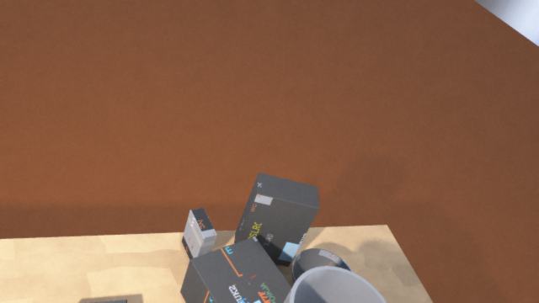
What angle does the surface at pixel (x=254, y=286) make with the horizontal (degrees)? 0°.
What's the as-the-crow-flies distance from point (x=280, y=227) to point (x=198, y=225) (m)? 0.105m.
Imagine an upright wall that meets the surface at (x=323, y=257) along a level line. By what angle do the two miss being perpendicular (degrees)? 69°.
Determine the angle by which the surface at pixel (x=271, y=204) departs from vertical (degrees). 0°.
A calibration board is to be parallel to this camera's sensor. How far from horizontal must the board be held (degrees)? 53°.
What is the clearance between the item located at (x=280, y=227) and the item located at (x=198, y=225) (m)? 0.041m.
